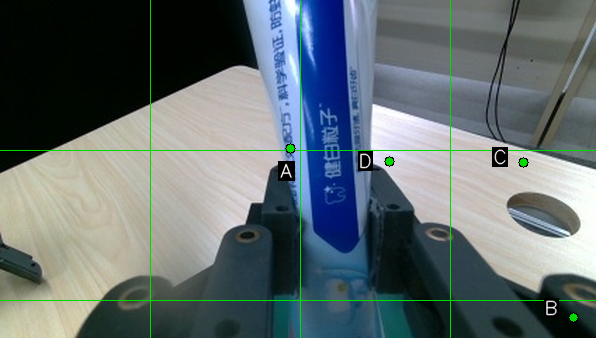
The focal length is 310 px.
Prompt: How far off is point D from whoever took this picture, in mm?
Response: 334

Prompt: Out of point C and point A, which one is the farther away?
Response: point C

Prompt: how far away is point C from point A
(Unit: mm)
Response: 320

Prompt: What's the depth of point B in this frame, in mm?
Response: 52

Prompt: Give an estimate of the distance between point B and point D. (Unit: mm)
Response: 289

